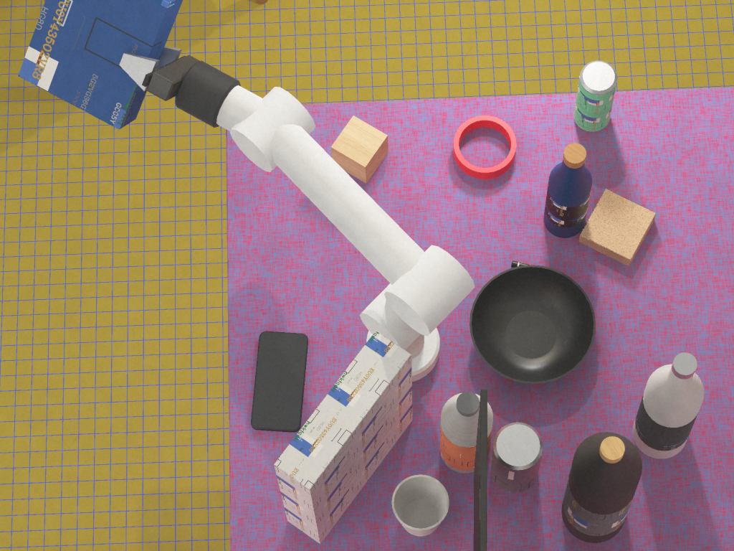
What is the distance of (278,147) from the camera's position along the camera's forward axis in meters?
2.794

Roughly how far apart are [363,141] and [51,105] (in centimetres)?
107.0

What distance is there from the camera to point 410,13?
3978mm

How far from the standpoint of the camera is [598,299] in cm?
300.7

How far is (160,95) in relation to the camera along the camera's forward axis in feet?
9.227

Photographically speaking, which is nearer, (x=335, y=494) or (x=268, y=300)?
(x=335, y=494)

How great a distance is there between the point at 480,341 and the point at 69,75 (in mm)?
675

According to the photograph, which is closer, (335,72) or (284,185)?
(284,185)

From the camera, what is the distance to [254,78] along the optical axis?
155.03 inches

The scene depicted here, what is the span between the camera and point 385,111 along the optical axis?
312.0 cm

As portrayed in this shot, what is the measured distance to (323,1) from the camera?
3992mm

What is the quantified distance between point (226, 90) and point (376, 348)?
414 millimetres

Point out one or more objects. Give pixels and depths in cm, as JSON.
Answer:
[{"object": "bowl", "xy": [532, 324], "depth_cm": 299.2}]

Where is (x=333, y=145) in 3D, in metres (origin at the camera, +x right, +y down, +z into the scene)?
(-0.048, -0.187, 3.038)

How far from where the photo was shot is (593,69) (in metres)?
2.987

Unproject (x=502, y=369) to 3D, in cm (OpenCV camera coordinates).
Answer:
(18.9, 13.0, 294.8)

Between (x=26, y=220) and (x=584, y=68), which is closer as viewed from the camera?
(x=584, y=68)

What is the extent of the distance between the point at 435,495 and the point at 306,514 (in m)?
0.198
